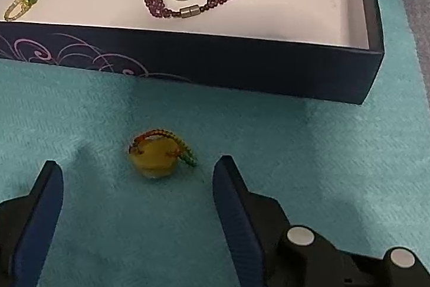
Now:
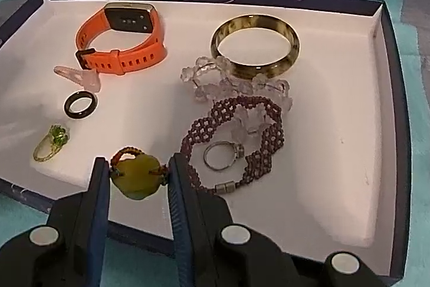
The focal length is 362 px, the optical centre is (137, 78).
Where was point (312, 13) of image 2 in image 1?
out of view
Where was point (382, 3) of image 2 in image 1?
out of view
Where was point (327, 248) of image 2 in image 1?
hidden
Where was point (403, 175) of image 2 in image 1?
out of view
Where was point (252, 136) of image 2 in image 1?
out of view
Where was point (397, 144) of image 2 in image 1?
out of view
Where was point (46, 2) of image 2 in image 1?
out of view
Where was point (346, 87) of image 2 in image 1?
out of view
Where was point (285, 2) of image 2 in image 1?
out of view
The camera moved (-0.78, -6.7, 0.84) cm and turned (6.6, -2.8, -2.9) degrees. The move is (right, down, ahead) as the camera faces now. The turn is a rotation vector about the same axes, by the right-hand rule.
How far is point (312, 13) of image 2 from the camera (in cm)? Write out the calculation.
In image 1: out of view, so can't triangulate
Depth by eye: about 23.4 cm
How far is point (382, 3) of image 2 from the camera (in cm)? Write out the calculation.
In image 1: out of view, so can't triangulate
Depth by eye: about 20.3 cm
